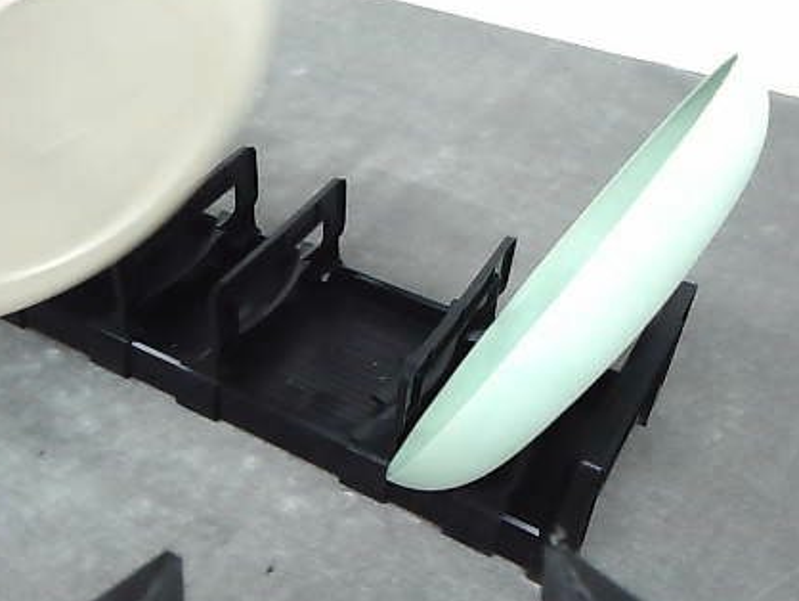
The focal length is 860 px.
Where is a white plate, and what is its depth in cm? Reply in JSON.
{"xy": [616, 267], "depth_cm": 23.7}
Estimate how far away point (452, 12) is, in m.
0.735
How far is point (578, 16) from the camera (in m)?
0.690
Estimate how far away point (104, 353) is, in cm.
42.7
